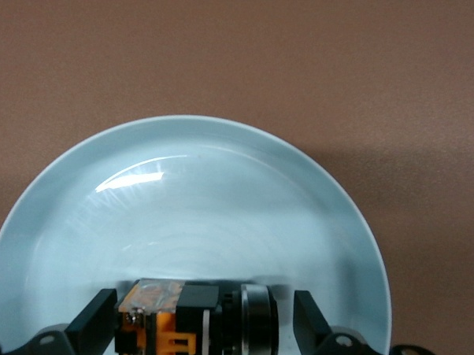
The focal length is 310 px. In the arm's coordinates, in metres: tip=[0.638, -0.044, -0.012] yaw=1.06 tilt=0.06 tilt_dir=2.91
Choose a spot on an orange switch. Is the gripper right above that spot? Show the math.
Orange switch: pixel (194, 330)
Going straight down, the gripper lands at: (205, 307)
Error right in the image ≈ -0.001 m
Error up in the image ≈ 0.008 m, after correcting for the viewing angle (in raw pixels, the point is below the landing spot)
Image right, in the arm's axes = (cos(yaw), sin(yaw)) = (cos(1.06), sin(1.06)) = (0.489, 0.872)
Image up, in the arm's axes = (-sin(yaw), cos(yaw)) = (-0.872, 0.489)
Move = error right * image right + error up * image up = -0.001 * (0.489, 0.872) + 0.008 * (-0.872, 0.489) = (-0.007, 0.003) m
Target = tip + move = (0.638, -0.044) + (-0.007, 0.003) = (0.631, -0.041) m
Length of the move = sqrt((-0.007)^2 + 0.003^2) = 0.008 m
Lined up (within 0.02 m)? 0.008 < 0.02, so yes
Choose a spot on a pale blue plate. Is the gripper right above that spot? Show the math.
Pale blue plate: pixel (190, 197)
Going straight down, the gripper lands at: (205, 307)
Error right in the image ≈ -0.005 m
Error up in the image ≈ 0.060 m
Image right, in the arm's axes = (cos(yaw), sin(yaw)) = (cos(1.06), sin(1.06)) = (0.489, 0.872)
Image up, in the arm's axes = (-sin(yaw), cos(yaw)) = (-0.872, 0.489)
Move = error right * image right + error up * image up = -0.005 * (0.489, 0.872) + 0.060 * (-0.872, 0.489) = (-0.055, 0.025) m
Target = tip + move = (0.638, -0.044) + (-0.055, 0.025) = (0.583, -0.019) m
Length of the move = sqrt((-0.055)^2 + 0.025^2) = 0.060 m
Lined up (within 0.02 m)? 0.060 >= 0.02, so no
